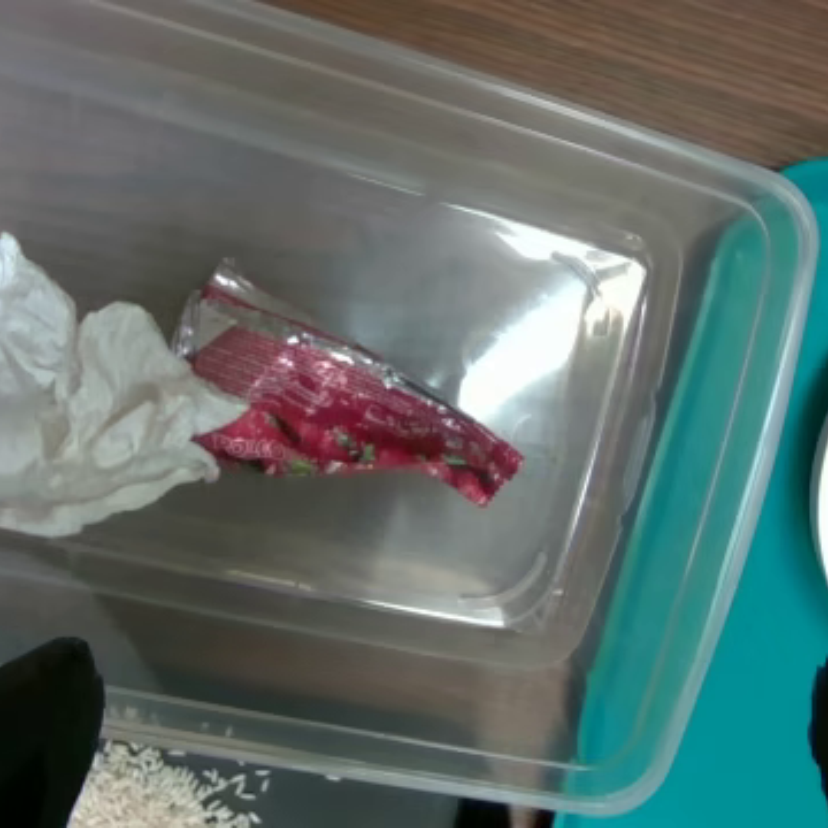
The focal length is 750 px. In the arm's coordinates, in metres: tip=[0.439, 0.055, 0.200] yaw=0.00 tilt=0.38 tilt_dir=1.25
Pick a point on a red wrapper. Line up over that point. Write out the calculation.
Red wrapper: at (343, 417)
Spot straight below the gripper: (395, 466)
Error right in the image ≈ -0.018 m
Error up in the image ≈ 0.018 m
Image right, in the arm's axes = (cos(yaw), sin(yaw)) = (cos(0.00), sin(0.00)) = (1.000, 0.000)
Image up, in the arm's axes = (-sin(yaw), cos(yaw)) = (0.000, 1.000)
Move = error right × image right + error up × image up = -0.018 × (1.000, 0.000) + 0.018 × (0.000, 1.000) = (-0.018, 0.018) m
Target = tip + move = (0.439, 0.055) + (-0.018, 0.018) = (0.421, 0.073) m
Distance to move = √((-0.018)² + 0.018²) = 0.025 m
Already lined up (within 0.02 m)? 0.025 ≥ 0.02, so no
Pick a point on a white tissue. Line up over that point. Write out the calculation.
White tissue: at (97, 405)
Spot straight below the gripper: (395, 466)
Error right in the image ≈ -0.096 m
Error up in the image ≈ 0.022 m
Image right, in the arm's axes = (cos(yaw), sin(yaw)) = (cos(0.00), sin(0.00)) = (1.000, 0.000)
Image up, in the arm's axes = (-sin(yaw), cos(yaw)) = (0.000, 1.000)
Move = error right × image right + error up × image up = -0.096 × (1.000, 0.000) + 0.022 × (0.000, 1.000) = (-0.096, 0.022) m
Target = tip + move = (0.439, 0.055) + (-0.096, 0.022) = (0.343, 0.077) m
Distance to move = √((-0.096)² + 0.022²) = 0.098 m
Already lined up (within 0.02 m)? 0.098 ≥ 0.02, so no
